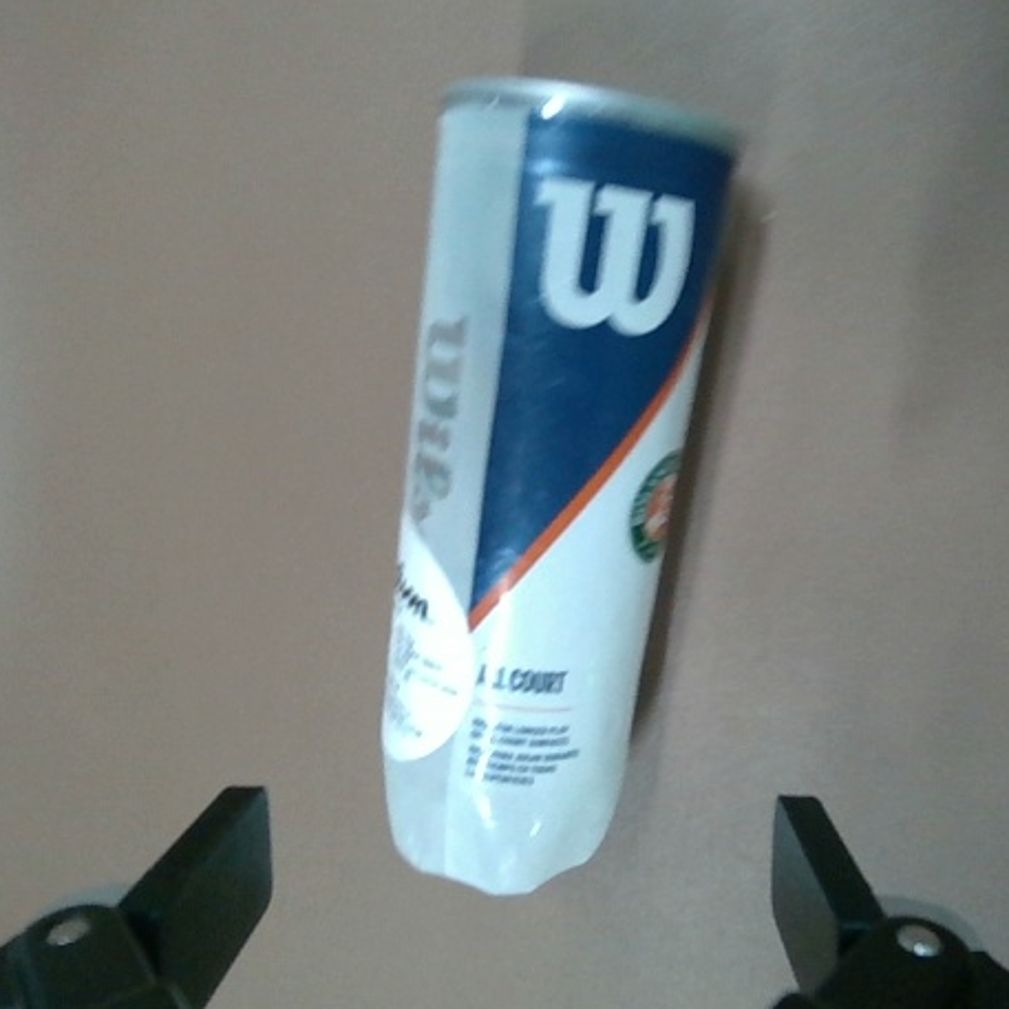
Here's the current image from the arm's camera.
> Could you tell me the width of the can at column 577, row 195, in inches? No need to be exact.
3 inches
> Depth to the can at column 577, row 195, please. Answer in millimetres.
184 millimetres
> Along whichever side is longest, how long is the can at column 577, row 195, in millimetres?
206 millimetres
